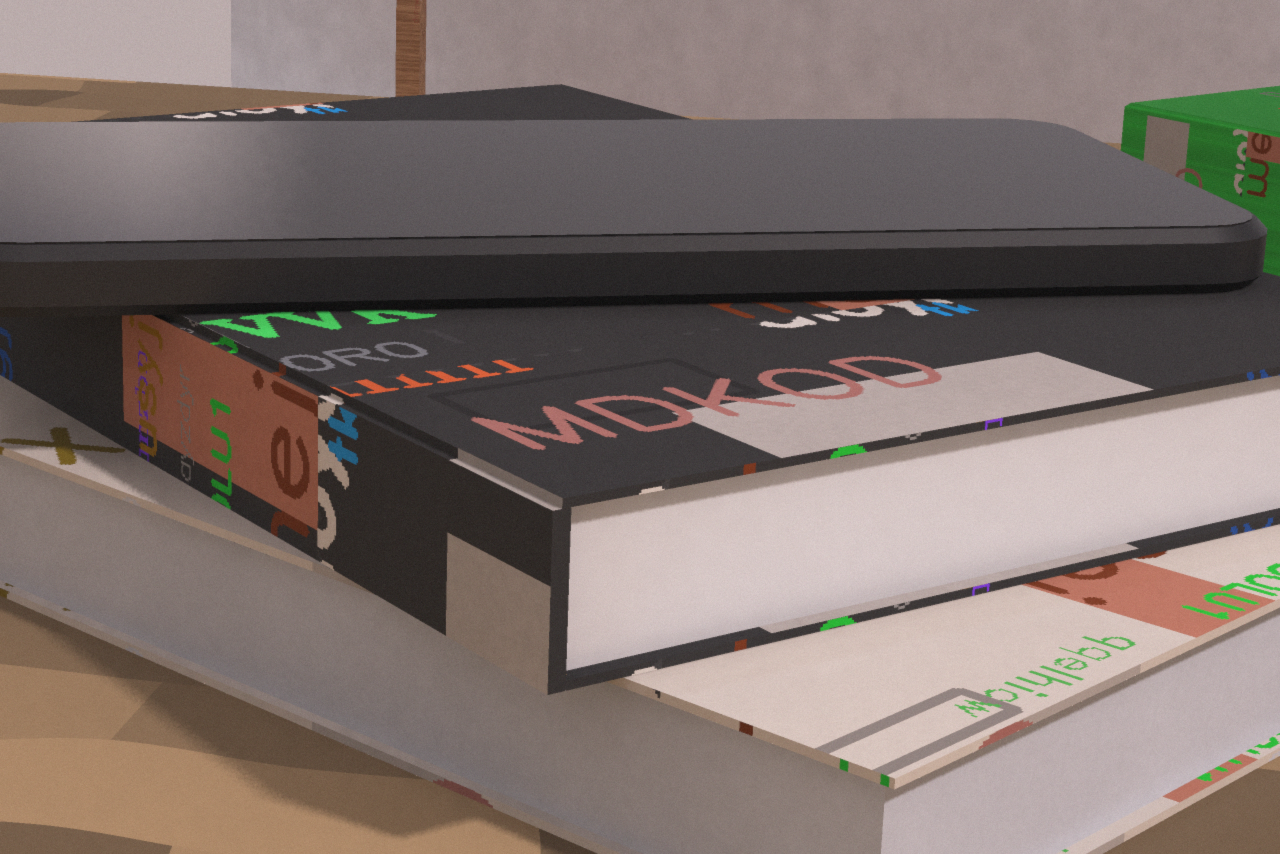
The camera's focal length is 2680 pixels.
From the viewpoint of this photo, pixel (675, 710) is 24.4 cm away.
Comparing pixel (298, 114) with pixel (279, 187), the object at greater depth is pixel (298, 114).
Seen from the camera, pixel (461, 106) lies at a depth of 43.0 cm.
